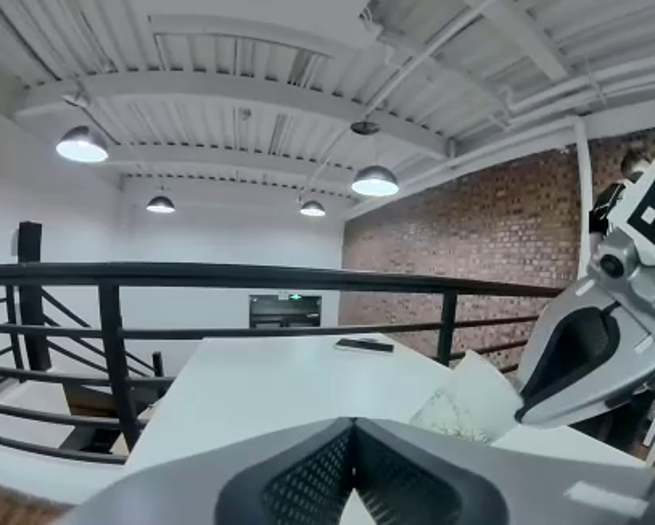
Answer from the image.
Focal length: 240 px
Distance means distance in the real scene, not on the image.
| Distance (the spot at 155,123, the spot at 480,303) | 5204 millimetres |
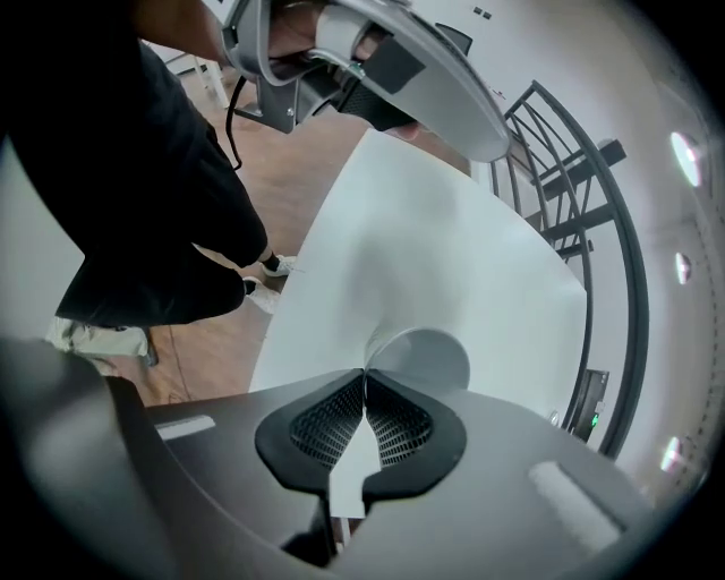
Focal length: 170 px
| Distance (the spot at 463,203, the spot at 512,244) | 119 millimetres |
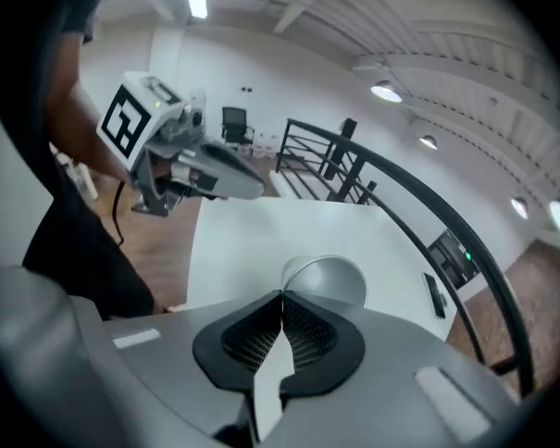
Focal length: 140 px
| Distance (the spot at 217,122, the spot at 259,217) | 3325 millimetres |
